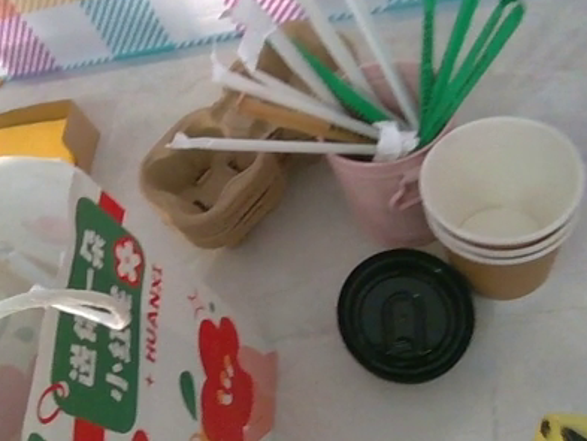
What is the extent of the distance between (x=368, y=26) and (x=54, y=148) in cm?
37.9

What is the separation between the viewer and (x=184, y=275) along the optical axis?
0.327 metres

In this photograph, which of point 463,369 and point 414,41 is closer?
point 463,369

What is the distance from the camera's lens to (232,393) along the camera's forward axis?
35.9 cm

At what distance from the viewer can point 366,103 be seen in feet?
1.435

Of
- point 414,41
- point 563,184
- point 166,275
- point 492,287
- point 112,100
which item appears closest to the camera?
point 166,275

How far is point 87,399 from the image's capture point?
218 mm

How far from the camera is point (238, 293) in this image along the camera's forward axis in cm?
50.1

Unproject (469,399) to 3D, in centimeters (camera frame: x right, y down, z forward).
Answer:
(11.8, 12.1, 40.9)

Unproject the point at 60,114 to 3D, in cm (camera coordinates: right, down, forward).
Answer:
(-26.1, -11.9, 63.4)

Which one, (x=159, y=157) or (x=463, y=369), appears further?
(x=159, y=157)

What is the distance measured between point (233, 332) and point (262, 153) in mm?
151

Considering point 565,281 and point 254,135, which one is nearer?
point 565,281

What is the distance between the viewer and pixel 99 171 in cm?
63.0

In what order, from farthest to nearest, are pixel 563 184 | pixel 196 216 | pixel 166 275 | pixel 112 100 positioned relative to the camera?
pixel 112 100 > pixel 196 216 > pixel 563 184 > pixel 166 275

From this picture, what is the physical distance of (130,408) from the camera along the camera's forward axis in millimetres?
247

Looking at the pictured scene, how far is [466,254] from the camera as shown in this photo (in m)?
0.364

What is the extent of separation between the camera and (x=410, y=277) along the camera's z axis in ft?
1.404

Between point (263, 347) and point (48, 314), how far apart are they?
0.243 meters

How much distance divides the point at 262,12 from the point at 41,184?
0.548 feet

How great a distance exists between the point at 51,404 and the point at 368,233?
33.1cm

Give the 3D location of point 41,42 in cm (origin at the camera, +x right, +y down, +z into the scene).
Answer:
(-33.3, -23.5, 74.2)

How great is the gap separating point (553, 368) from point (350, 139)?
0.673 ft
